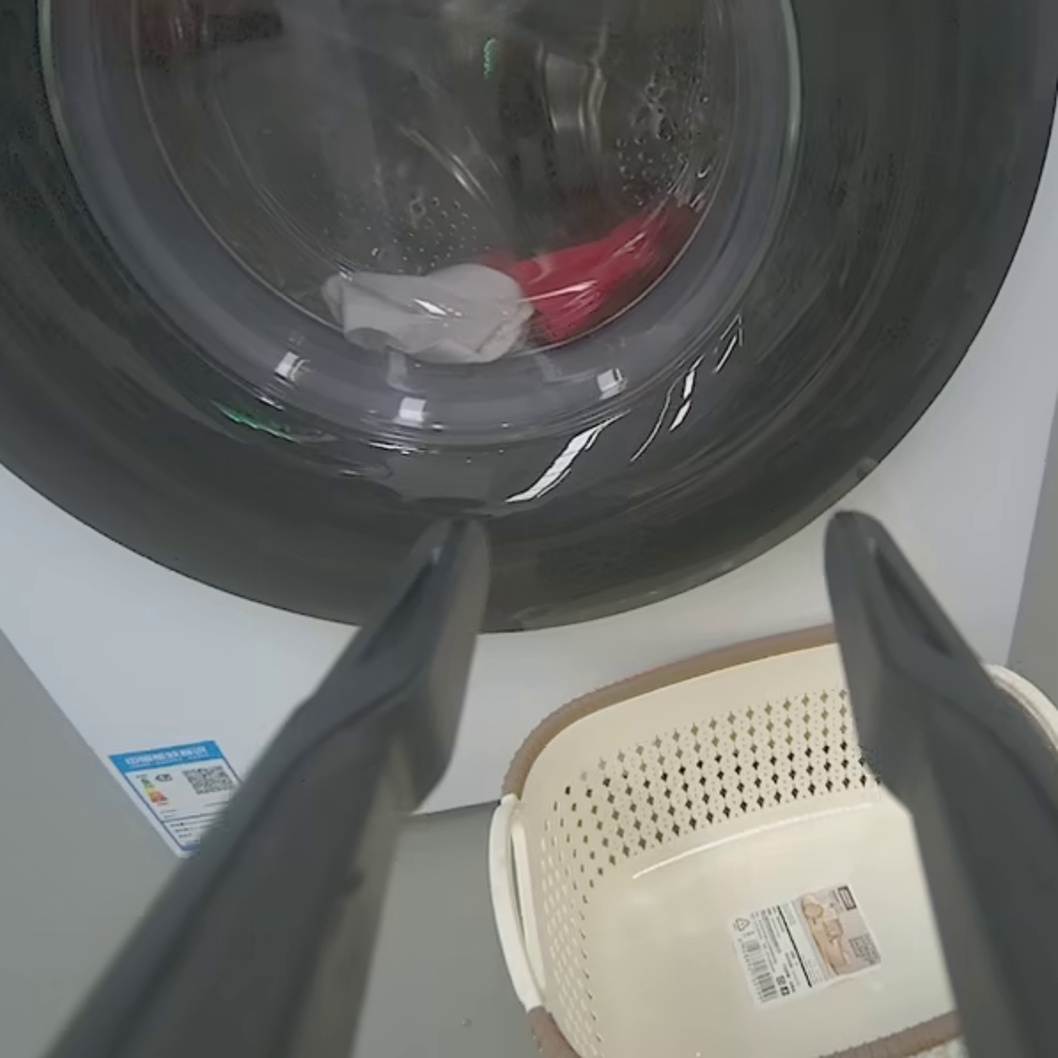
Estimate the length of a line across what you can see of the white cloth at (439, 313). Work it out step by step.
Real size: about 11.0 cm
Edges: (335, 313), (530, 313)
Size in pixels = 530 - 335 = 195 px
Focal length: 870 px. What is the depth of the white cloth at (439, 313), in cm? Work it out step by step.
Distance from the camera = focal length * real size / size in pixels = 870 * 11.0 / 195 = 49.1 cm
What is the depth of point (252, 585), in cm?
44.1
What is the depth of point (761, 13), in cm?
37.0
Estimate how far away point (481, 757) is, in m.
0.59
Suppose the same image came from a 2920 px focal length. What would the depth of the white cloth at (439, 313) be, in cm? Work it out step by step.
Distance from the camera = focal length * real size / size in pixels = 2920 * 11.0 / 195 = 164.7 cm
